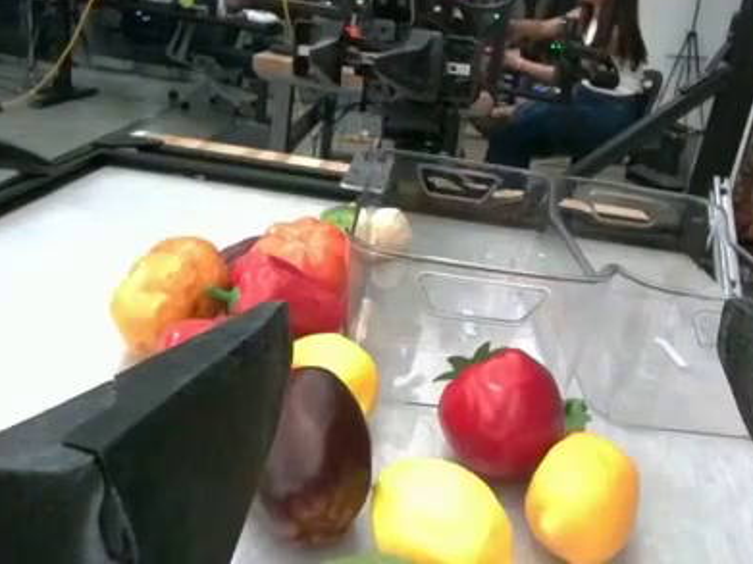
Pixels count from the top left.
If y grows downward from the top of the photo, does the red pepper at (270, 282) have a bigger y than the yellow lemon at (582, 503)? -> no
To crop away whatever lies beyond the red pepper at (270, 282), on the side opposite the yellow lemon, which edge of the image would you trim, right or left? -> left
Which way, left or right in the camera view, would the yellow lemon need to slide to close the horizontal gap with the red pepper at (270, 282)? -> left
